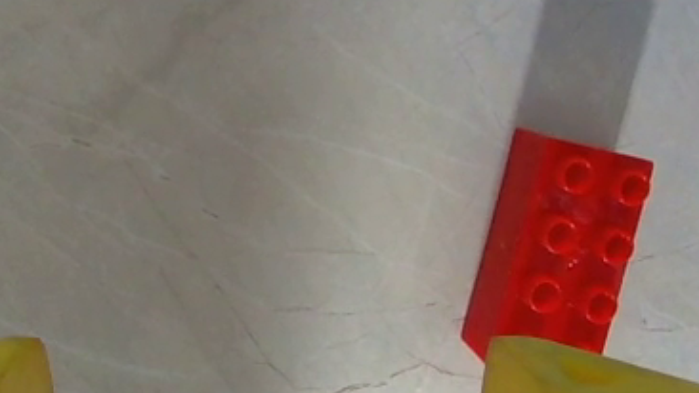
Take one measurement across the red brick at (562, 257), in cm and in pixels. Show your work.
True span ≈ 3.6 cm
Edges: (487, 238), (623, 274)
Apparent span = √((623 − 487)² + (274 − 238)²) = 141 px
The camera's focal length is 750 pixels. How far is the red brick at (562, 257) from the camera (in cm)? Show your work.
Distance from the camera = focal length × true span ÷ apparent span = 750 × 3.6 ÷ 141 = 19.1 cm
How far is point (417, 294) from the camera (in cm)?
21.2
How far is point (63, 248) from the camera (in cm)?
19.9
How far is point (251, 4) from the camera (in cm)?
19.9
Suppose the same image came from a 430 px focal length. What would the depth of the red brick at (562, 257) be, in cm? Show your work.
Distance from the camera = focal length × true span ÷ apparent span = 430 × 3.6 ÷ 141 = 11.0 cm
